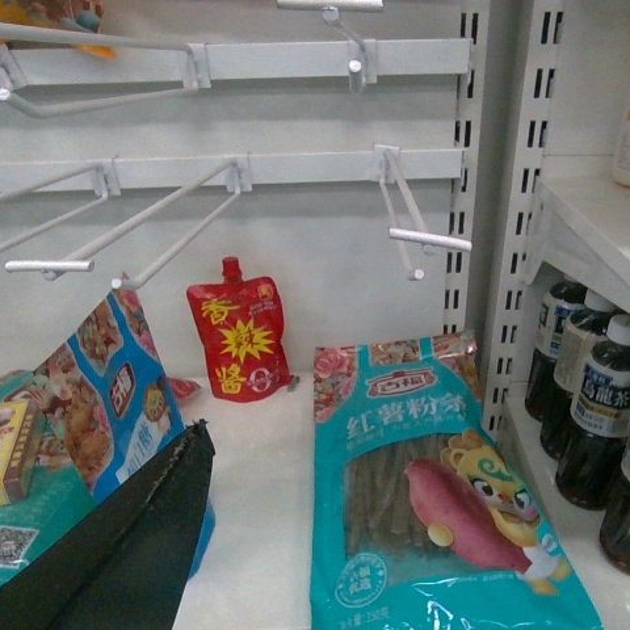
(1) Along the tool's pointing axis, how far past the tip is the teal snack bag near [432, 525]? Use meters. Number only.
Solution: 0.199
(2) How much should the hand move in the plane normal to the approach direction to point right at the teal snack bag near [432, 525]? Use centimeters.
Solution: right 3.6 / down 27.3
